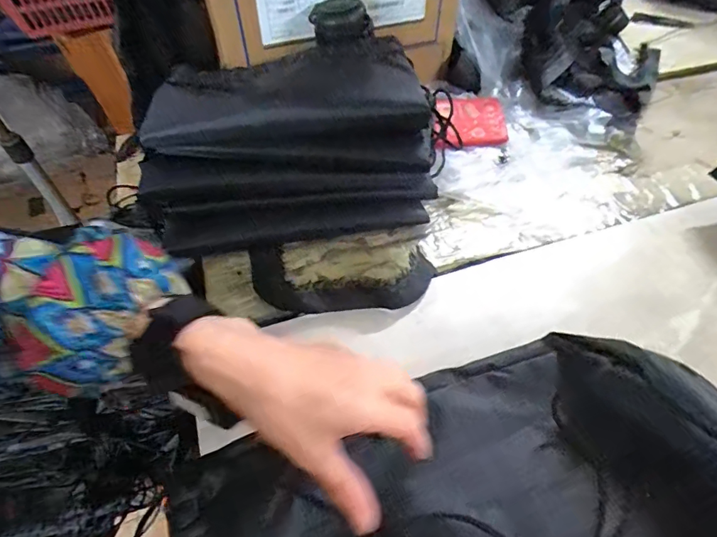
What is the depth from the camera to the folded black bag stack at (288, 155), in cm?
50.0
